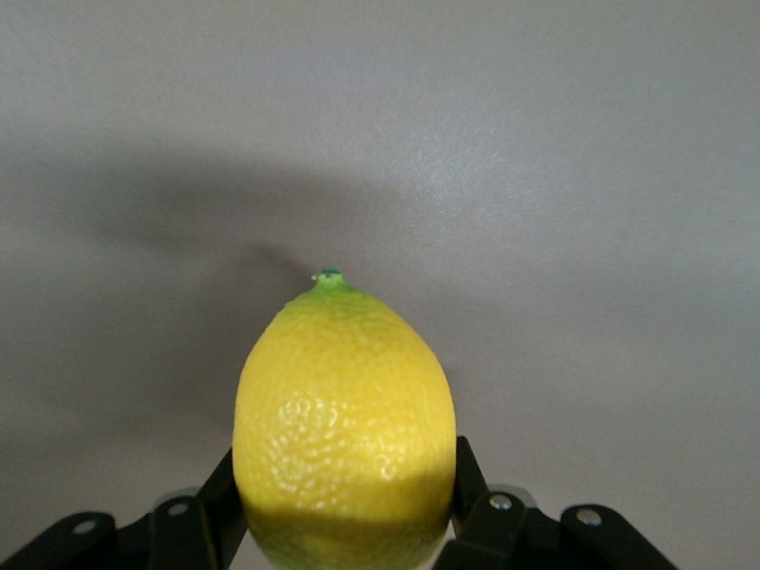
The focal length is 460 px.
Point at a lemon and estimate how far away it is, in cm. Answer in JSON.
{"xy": [344, 434], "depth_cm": 11.4}
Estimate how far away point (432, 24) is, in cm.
18.1
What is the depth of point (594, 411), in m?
0.221
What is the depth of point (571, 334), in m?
0.212
